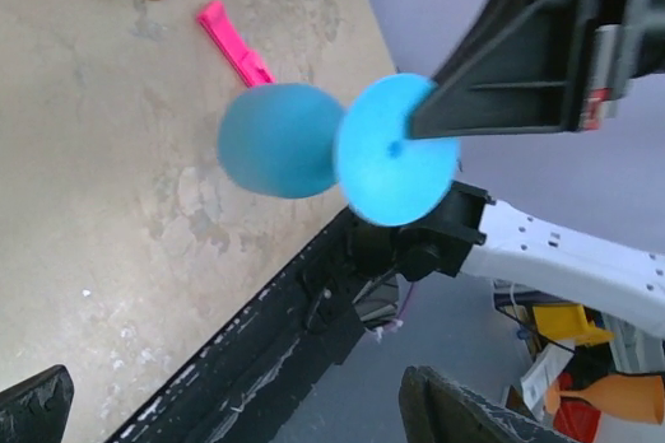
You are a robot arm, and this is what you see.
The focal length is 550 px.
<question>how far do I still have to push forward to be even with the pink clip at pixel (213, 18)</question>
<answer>42.9 cm</answer>
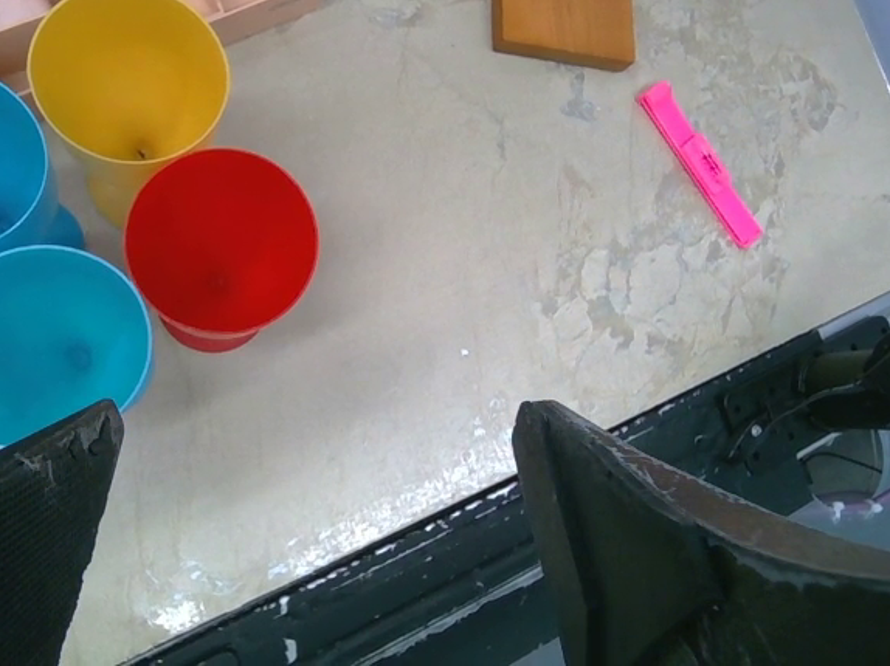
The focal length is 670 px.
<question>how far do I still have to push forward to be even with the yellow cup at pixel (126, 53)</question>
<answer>23.5 cm</answer>
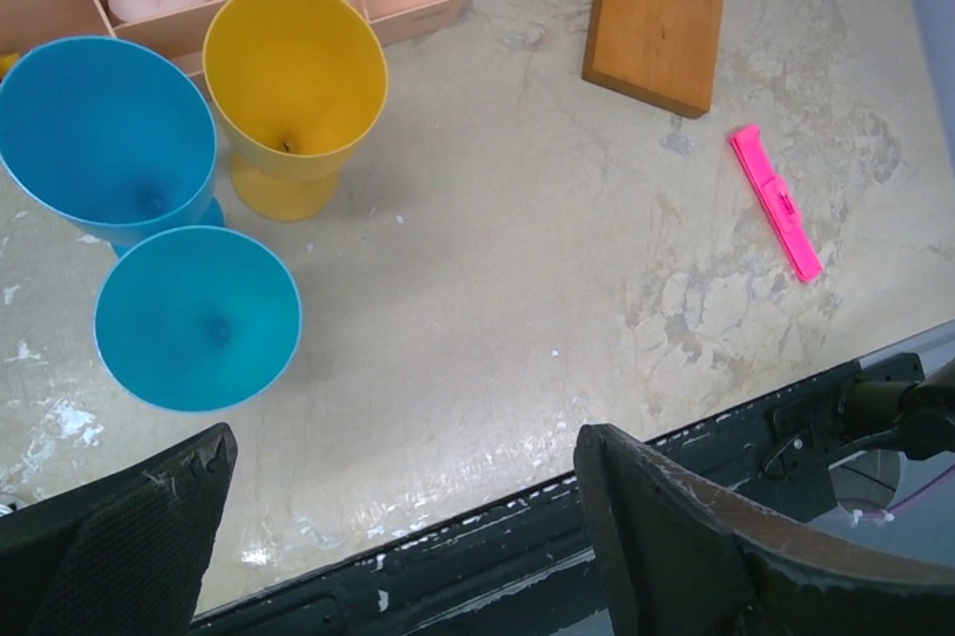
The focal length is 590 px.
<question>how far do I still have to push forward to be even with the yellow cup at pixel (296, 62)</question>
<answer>24.8 cm</answer>
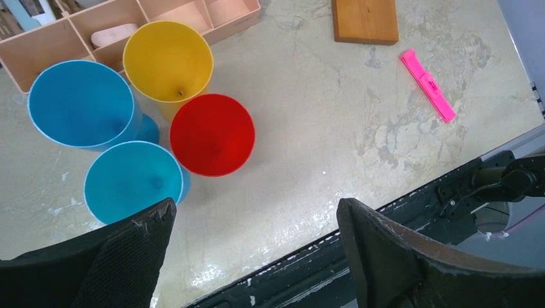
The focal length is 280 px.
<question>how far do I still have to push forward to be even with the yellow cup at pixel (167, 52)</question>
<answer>21.7 cm</answer>
